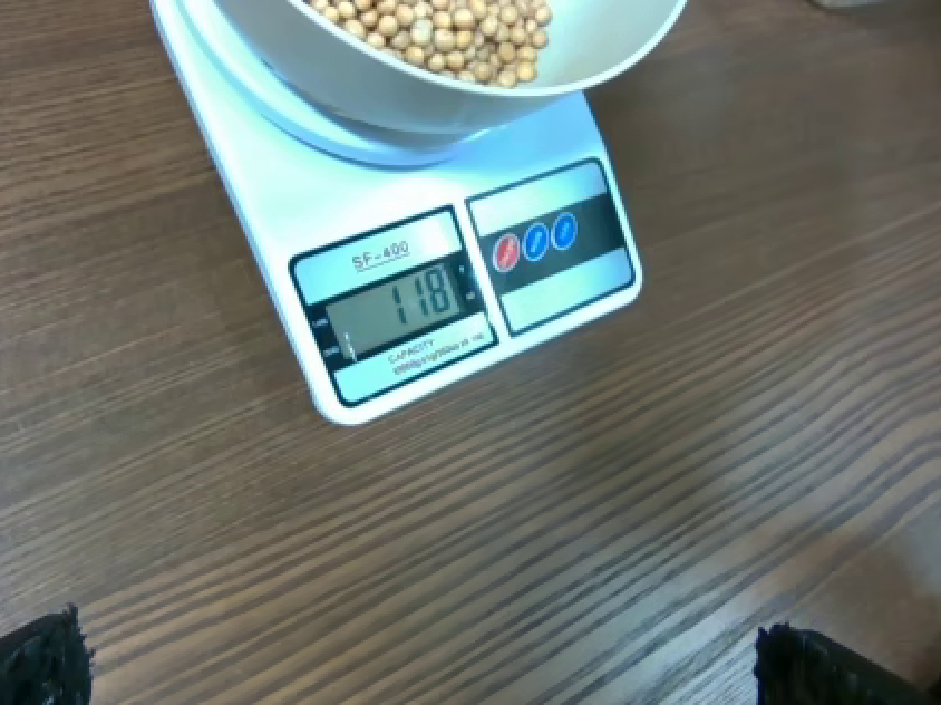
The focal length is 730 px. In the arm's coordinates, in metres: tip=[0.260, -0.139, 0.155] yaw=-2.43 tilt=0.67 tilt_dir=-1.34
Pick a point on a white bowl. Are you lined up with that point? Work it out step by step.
White bowl: pixel (362, 85)
Going straight down, the gripper lands at: (267, 557)
Offset right in the image ≈ 0.009 m
Offset up in the image ≈ 0.130 m
Image right, in the arm's axes = (cos(yaw), sin(yaw)) = (cos(-2.43), sin(-2.43)) = (-0.757, -0.653)
Image up, in the arm's axes = (-sin(yaw), cos(yaw)) = (0.653, -0.757)
Move = offset right × image right + offset up × image up = 0.009 × (-0.757, -0.653) + 0.130 × (0.653, -0.757) = (0.078, -0.104) m
Goal = tip + move = (0.260, -0.139) + (0.078, -0.104) = (0.338, -0.243) m
Length of the move = √(0.078² + (-0.104)²) = 0.130 m
Lined up (within 0.02 m)? 0.130 ≥ 0.02, so no
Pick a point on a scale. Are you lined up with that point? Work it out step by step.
Scale: pixel (447, 248)
Going straight down, the gripper lands at: (267, 557)
Offset right in the image ≈ 0.058 m
Offset up in the image ≈ 0.113 m
Image right, in the arm's axes = (cos(yaw), sin(yaw)) = (cos(-2.43), sin(-2.43)) = (-0.757, -0.653)
Image up, in the arm's axes = (-sin(yaw), cos(yaw)) = (0.653, -0.757)
Move = offset right × image right + offset up × image up = 0.058 × (-0.757, -0.653) + 0.113 × (0.653, -0.757) = (0.030, -0.123) m
Goal = tip + move = (0.260, -0.139) + (0.030, -0.123) = (0.290, -0.262) m
Length of the move = √(0.030² + (-0.123)²) = 0.127 m
Lined up (within 0.02 m)? 0.127 ≥ 0.02, so no
